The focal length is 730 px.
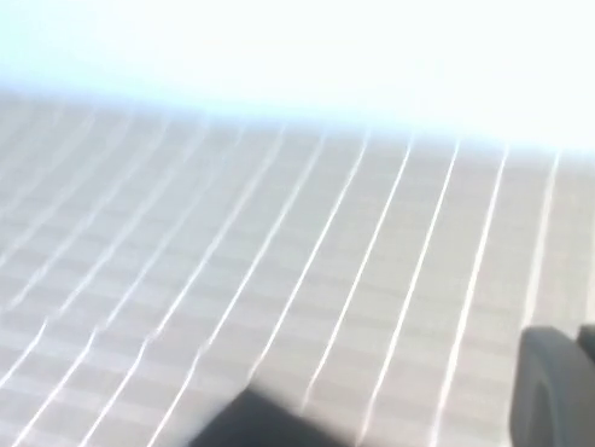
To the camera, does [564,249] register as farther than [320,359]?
Yes

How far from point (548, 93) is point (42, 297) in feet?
1.66

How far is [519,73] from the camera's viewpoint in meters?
0.70

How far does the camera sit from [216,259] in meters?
0.68

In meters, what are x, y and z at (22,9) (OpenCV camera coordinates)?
(-0.318, -0.248, 0.863)

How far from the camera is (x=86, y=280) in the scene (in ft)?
2.18

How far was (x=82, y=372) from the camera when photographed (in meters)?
0.58

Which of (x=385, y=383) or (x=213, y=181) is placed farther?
(x=213, y=181)

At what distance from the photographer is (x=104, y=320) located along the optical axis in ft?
2.05

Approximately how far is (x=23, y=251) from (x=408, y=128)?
1.344ft

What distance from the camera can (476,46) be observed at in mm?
701

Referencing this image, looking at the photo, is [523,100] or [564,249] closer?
[564,249]

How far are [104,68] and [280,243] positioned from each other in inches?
13.80

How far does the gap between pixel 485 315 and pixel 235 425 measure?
23.2 cm

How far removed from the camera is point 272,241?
691mm

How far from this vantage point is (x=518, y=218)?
2.254 feet

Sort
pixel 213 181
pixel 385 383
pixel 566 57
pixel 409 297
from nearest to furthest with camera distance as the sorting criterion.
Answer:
pixel 385 383, pixel 409 297, pixel 566 57, pixel 213 181

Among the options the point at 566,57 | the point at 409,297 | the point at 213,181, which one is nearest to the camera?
the point at 409,297

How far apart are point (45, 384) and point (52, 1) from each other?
1.536 ft

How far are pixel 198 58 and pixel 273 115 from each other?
10.3 centimetres

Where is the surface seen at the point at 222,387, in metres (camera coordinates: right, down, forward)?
(-0.058, 0.126, 0.560)

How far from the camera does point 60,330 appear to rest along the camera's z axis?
24.35 inches

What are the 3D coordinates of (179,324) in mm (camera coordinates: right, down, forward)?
(-100, 85, 615)
